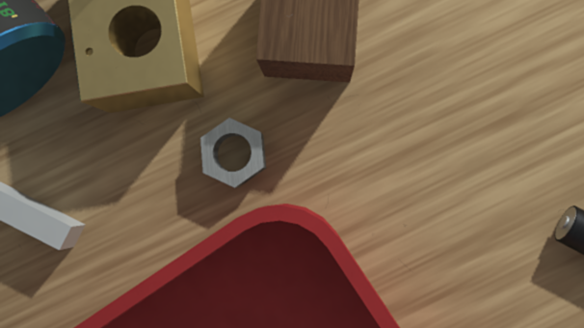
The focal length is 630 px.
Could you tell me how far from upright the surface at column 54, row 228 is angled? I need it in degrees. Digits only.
90

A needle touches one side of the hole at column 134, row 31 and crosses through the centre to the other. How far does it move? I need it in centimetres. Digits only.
2.7

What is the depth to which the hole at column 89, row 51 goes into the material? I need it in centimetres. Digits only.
0.3

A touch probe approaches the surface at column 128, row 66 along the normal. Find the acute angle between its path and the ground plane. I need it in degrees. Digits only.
90

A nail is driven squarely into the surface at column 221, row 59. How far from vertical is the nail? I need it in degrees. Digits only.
0

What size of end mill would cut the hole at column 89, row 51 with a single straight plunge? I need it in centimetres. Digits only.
0.4

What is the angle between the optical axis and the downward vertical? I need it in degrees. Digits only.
4

